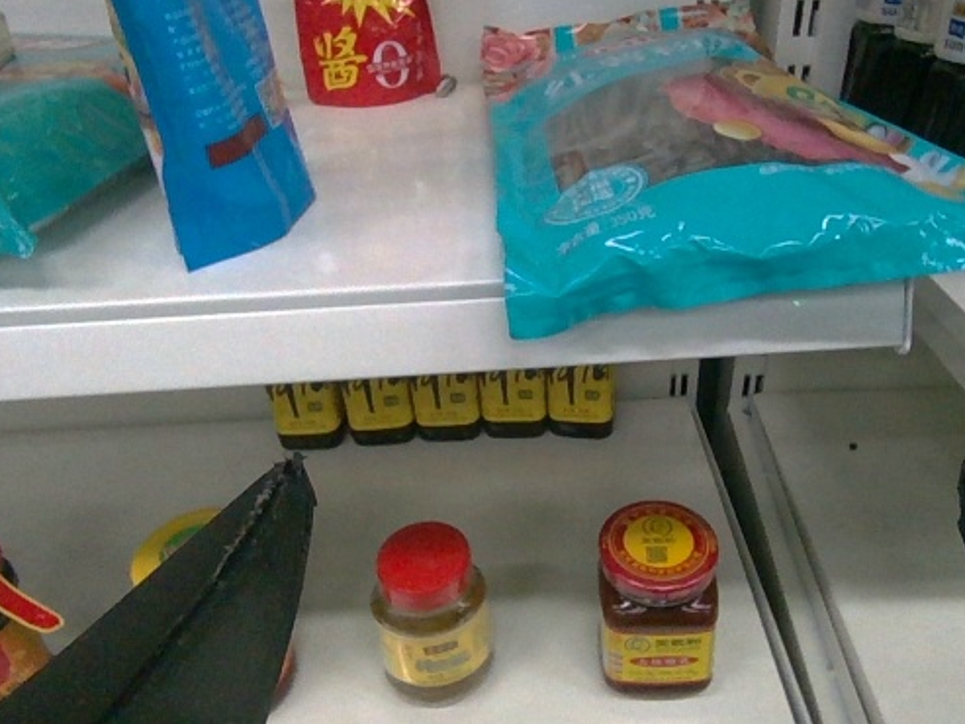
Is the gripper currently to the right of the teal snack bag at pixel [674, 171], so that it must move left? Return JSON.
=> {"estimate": false}
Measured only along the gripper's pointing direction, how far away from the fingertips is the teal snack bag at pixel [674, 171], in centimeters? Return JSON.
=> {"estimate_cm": 22.5}
